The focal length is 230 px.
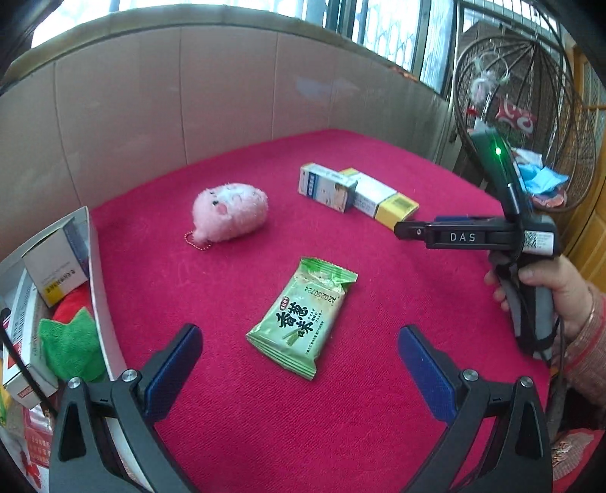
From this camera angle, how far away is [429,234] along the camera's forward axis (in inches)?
6.39

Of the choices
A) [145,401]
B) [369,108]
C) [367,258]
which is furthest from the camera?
[369,108]

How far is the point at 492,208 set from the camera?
0.356m

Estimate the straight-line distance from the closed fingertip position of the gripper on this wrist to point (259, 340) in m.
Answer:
0.034

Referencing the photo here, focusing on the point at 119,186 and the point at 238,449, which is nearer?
the point at 238,449

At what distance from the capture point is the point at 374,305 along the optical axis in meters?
0.180

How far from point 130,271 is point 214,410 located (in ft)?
0.487

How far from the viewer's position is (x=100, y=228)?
0.705ft

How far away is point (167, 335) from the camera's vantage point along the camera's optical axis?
5.63 inches

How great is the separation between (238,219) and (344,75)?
0.560 metres

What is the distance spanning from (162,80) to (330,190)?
0.298 meters

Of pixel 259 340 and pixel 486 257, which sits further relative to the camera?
pixel 486 257

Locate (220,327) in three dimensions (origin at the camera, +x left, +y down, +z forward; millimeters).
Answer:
(57, 50, 155)

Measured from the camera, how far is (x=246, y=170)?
332mm

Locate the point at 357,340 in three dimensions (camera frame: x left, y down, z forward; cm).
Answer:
(-4.1, 6.0, 15.7)

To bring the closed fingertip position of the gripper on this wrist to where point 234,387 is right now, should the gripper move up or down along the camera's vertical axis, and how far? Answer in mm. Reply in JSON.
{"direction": "down", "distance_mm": 46}

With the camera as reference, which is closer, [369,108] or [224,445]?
[224,445]

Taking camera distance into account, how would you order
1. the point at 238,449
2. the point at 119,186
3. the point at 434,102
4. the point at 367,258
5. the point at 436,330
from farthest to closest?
1. the point at 434,102
2. the point at 119,186
3. the point at 367,258
4. the point at 436,330
5. the point at 238,449

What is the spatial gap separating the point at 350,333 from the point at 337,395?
0.048 m

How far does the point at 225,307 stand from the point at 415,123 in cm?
137.9

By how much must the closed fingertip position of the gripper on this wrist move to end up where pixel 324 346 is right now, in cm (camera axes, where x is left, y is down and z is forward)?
(-1.7, 2.6, 2.2)

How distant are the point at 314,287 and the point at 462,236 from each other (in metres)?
0.124

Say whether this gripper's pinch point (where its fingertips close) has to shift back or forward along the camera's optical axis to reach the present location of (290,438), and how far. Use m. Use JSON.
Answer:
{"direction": "back", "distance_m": 0.025}

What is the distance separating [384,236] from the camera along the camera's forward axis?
0.807ft

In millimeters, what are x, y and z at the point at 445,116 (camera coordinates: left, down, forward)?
(-1218, -1179, 1408)

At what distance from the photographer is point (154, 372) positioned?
6.4 cm

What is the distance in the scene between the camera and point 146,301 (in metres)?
0.159
